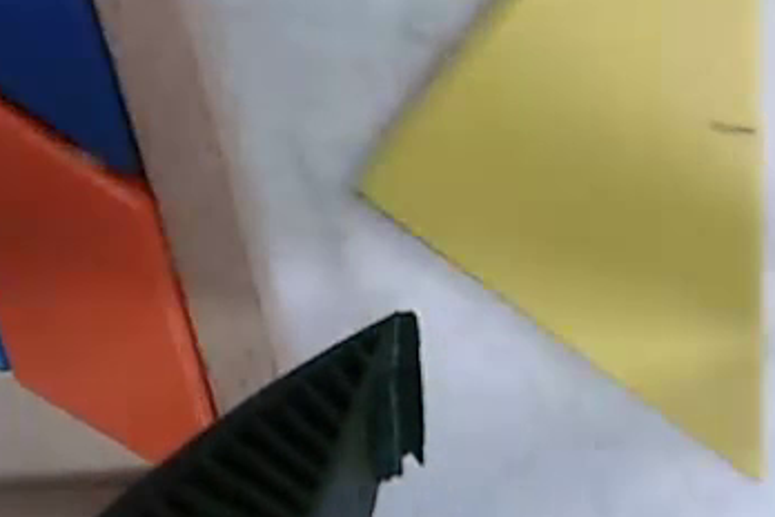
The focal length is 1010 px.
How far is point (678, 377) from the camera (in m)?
0.135
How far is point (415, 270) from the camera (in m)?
0.135
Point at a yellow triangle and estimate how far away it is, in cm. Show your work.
Location: (626, 181)
Edge pixels: (419, 93), (760, 93)
Size in pixels = 760 - 419 = 341 px
True size ≈ 3.9 cm
Distance from the camera = focal length · true size / size in pixels = 1010 · 3.9 / 341 = 11.6 cm
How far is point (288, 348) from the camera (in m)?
0.143
